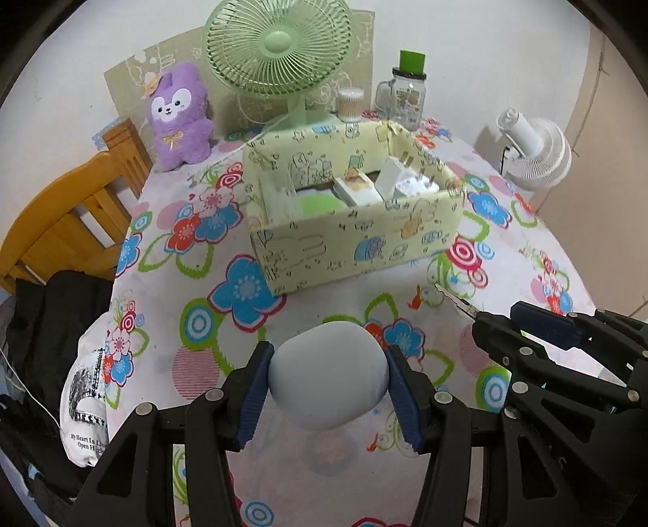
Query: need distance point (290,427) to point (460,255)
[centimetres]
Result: 26.5 cm.
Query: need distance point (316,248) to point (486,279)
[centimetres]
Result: 20.9 cm.
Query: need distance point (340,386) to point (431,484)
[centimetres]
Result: 5.8 cm.
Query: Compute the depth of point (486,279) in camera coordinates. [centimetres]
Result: 25.4 cm.
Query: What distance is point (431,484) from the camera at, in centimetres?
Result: 4.1 cm.
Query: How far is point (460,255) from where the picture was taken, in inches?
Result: 10.7 in.
